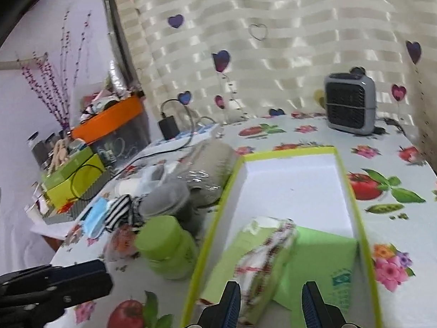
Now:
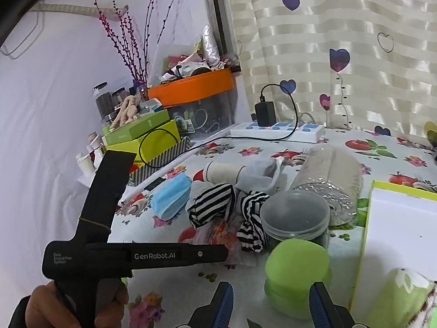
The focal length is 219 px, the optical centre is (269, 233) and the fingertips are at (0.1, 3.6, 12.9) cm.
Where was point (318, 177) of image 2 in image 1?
[184, 168]
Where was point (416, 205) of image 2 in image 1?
[292, 165]
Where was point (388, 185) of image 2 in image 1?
[257, 155]
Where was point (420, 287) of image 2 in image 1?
[268, 227]
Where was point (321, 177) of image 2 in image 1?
[186, 168]
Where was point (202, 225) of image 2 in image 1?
[113, 231]
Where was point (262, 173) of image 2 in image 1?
[150, 178]
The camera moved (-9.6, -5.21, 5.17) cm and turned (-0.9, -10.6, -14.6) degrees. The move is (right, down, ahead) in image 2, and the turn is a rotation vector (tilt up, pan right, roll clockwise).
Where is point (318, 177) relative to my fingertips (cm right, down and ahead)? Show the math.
Same point in image 1: (184, 168)
Lens distortion: too large to triangulate
Depth ~ 24.6 cm
Right of the camera ~ 5.7 cm
Down from the camera ~ -6.5 cm
Offset = (right, down, depth) - fingertips = (5.7, -6.5, 24.6) - (0.1, 3.6, 12.9) = (5.6, -10.1, 11.7) cm
Between the fingers? no
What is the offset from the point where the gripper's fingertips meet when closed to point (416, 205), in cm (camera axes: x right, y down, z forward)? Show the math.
Same point in image 1: (292, 165)
Lens distortion: too large to triangulate
Depth ~ 26.9 cm
Right of the camera ~ 21.8 cm
Down from the camera ~ -4.1 cm
Offset = (right, down, depth) - fingertips = (21.8, -4.1, 26.9) - (0.1, 3.6, 12.9) = (21.7, -7.7, 14.0) cm
Between the fingers? no
